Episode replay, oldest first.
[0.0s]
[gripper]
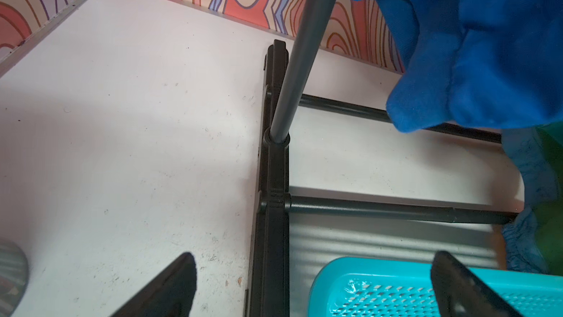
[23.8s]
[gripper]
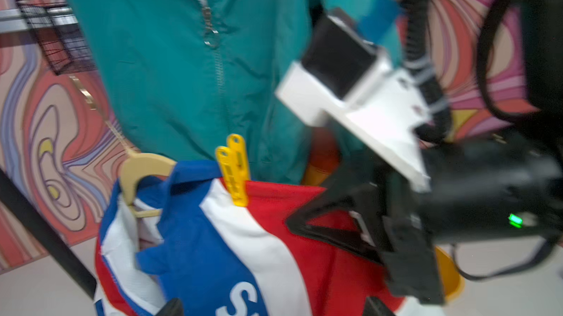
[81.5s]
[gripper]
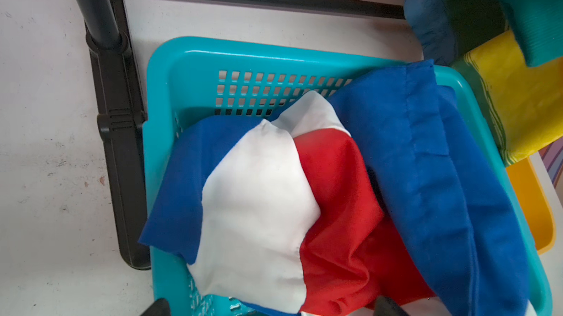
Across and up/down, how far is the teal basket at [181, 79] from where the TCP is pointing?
left by 69 mm and up by 69 mm
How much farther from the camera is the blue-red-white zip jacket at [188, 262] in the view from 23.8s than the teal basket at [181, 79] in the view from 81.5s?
41 mm
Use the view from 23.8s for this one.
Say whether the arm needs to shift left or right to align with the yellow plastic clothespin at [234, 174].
left
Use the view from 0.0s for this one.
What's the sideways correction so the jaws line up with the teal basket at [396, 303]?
right by 80 mm
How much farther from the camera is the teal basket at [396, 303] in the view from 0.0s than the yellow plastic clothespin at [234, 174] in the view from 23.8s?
39 mm
